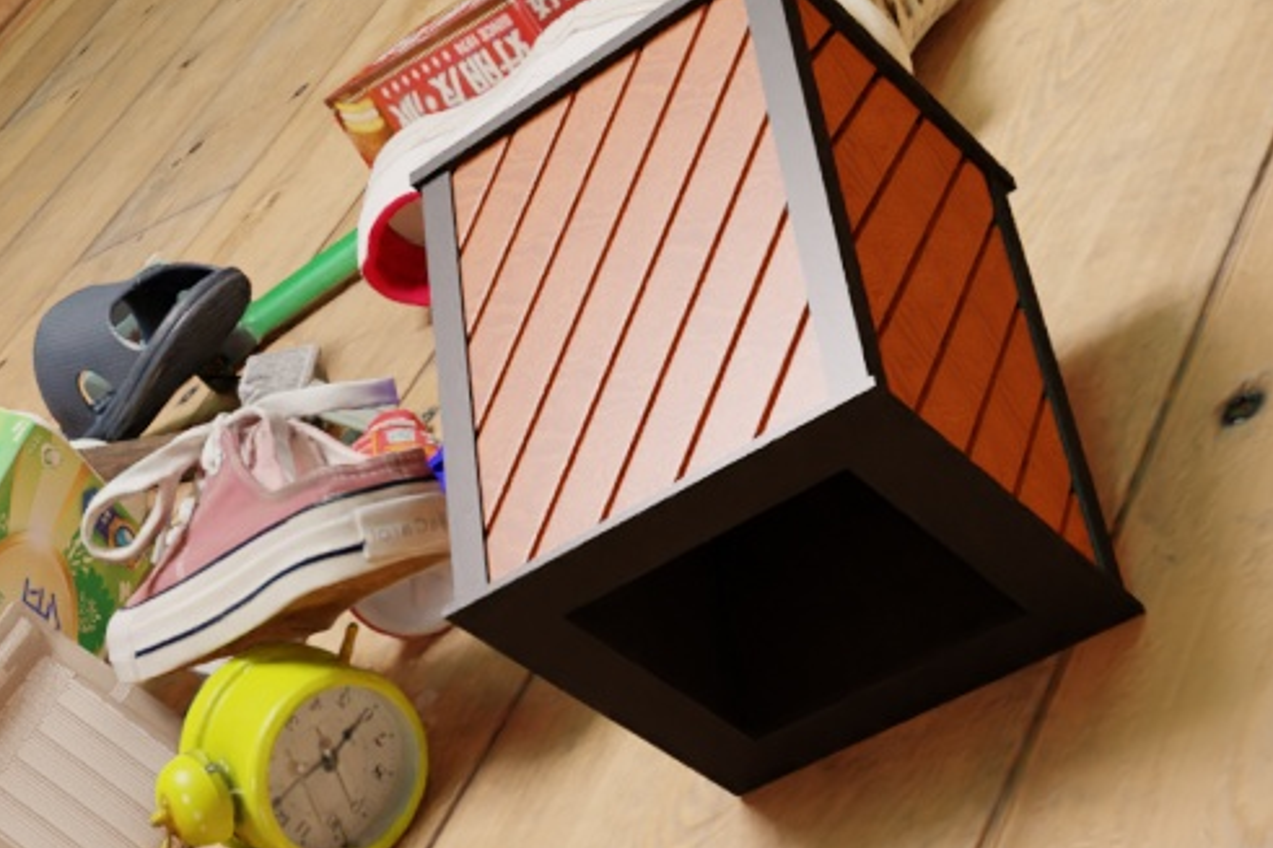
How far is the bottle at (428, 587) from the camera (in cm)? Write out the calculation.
Edges: (407, 409), (402, 644)
Physical size across the line of sight ≈ 10.0 cm
Size in the image = sqrt((407 - 402)^2 + (644 - 409)^2) = 235 px
Focal length ≈ 2380 px
Distance from the camera = focal length * physical size / size in the image = 2380 * 10.0 / 235 = 101.3 cm
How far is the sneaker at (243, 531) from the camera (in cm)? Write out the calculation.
Edges: (82, 543), (432, 439)
Physical size across the line of sight ≈ 13.9 cm
Size in the image = sqrt((432 - 82)^2 + (543 - 439)^2) = 365 px
Distance from the camera = focal length * physical size / size in the image = 2380 * 13.9 / 365 = 90.6 cm
